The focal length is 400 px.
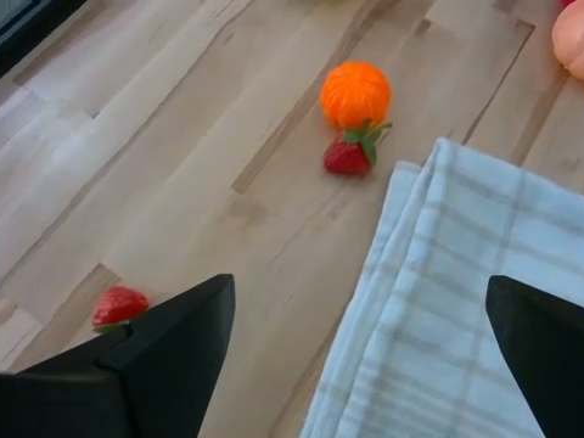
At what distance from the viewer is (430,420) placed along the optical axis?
213 millimetres

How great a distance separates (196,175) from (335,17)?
0.617 feet

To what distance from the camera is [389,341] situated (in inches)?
8.72

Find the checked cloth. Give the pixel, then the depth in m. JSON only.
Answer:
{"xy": [451, 290], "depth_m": 0.230}

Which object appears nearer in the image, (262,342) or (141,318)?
(141,318)

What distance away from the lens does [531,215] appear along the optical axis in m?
0.239

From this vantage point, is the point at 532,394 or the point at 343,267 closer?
the point at 532,394

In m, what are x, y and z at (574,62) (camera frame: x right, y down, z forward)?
(0.222, -0.123, 0.289)

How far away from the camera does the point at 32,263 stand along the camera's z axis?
0.297m

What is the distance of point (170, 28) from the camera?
1.185 ft

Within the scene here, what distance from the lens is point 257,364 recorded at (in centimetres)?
25.7

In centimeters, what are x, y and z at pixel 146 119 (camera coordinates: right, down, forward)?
(-11.7, -8.0, 33.0)

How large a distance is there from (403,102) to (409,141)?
3.6 cm

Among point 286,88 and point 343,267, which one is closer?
point 343,267

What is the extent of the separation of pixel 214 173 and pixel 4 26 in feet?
0.762

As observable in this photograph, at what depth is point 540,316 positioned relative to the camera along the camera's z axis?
7.9cm

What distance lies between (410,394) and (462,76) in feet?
0.824

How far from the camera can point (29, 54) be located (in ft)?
1.202
